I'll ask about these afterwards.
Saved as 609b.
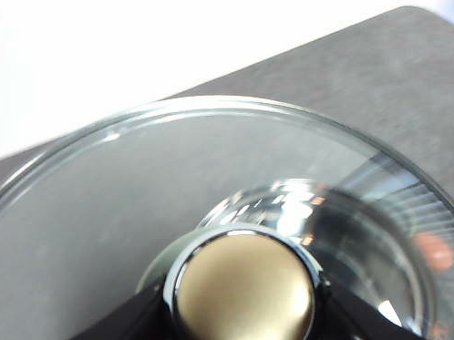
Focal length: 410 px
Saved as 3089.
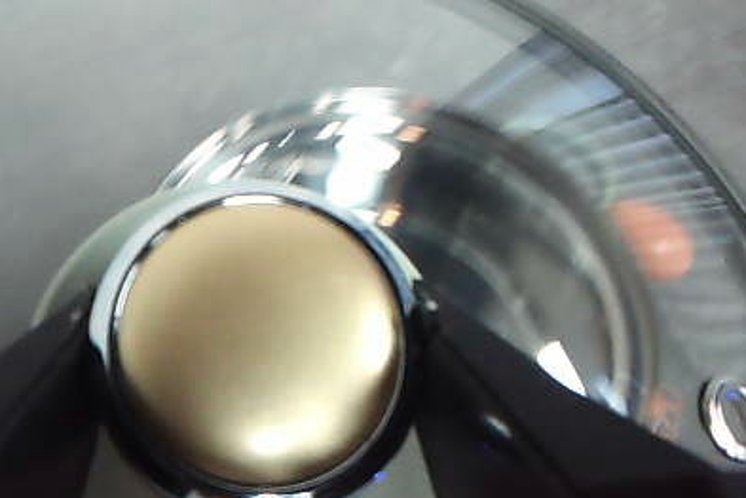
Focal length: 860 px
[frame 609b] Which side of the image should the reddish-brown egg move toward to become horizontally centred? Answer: Left
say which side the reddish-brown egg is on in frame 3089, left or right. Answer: Right
